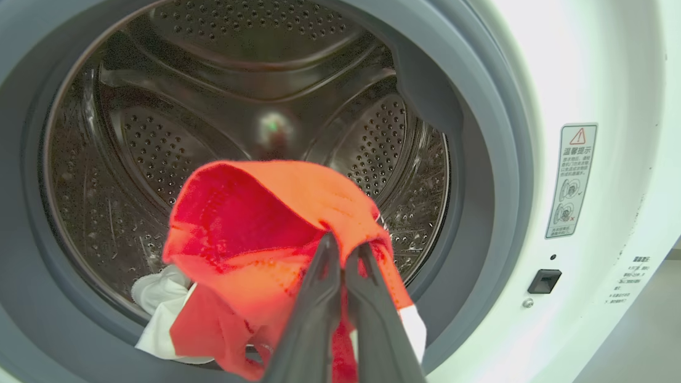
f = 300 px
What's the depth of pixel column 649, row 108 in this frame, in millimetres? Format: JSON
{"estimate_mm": 142}
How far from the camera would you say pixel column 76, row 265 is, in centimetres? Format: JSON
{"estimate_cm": 21.2}
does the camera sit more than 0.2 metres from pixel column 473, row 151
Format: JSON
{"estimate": false}
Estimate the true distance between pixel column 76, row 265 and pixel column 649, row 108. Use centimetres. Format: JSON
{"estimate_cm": 36.6}
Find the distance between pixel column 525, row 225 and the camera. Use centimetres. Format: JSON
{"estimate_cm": 17.5}
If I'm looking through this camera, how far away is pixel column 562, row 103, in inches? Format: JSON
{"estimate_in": 5.6}
